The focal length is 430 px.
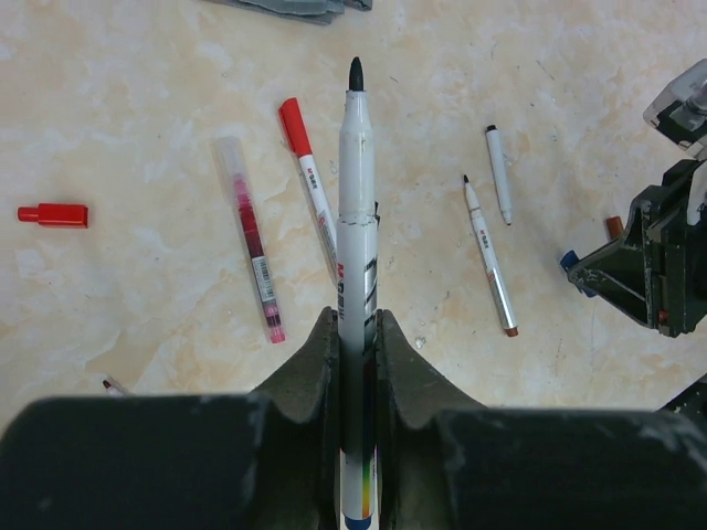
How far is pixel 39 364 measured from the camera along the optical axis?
0.251 meters

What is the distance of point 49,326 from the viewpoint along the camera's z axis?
25.4cm

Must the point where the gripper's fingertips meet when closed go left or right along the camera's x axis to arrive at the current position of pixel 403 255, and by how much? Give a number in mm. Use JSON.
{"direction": "right", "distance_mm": 33}

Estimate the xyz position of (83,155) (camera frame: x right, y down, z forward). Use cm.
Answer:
(-17.2, -6.9, 26.7)

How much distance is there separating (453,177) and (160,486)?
0.343m

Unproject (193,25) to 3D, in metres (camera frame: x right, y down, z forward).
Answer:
(-0.114, -0.166, 0.295)

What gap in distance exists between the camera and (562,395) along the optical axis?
366 millimetres

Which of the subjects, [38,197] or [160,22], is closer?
[38,197]

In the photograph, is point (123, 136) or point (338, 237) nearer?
point (338, 237)

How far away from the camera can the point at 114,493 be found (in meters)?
0.030

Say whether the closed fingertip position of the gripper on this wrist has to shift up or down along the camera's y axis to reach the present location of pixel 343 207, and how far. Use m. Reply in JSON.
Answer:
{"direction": "up", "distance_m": 0.033}

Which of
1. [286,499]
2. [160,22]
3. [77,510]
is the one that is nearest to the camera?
[77,510]

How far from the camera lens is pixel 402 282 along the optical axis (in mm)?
328

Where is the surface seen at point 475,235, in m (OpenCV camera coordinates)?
(0.095, -0.024, 0.351)

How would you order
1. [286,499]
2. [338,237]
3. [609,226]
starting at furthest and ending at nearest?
[609,226] → [338,237] → [286,499]

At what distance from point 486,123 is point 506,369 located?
0.676ft

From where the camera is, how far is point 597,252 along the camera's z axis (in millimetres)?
323

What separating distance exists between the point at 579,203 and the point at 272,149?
275 millimetres

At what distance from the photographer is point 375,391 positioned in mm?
118

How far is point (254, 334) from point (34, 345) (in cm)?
12.7

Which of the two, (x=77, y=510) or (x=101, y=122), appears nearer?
(x=77, y=510)

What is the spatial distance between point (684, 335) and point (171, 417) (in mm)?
510

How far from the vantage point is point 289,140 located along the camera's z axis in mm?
306

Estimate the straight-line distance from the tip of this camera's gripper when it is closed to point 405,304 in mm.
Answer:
181

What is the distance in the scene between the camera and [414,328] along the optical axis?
0.328 meters

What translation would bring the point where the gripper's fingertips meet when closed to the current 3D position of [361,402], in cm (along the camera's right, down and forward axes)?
(0.0, 1.8, -3.3)

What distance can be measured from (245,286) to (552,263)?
0.849ft
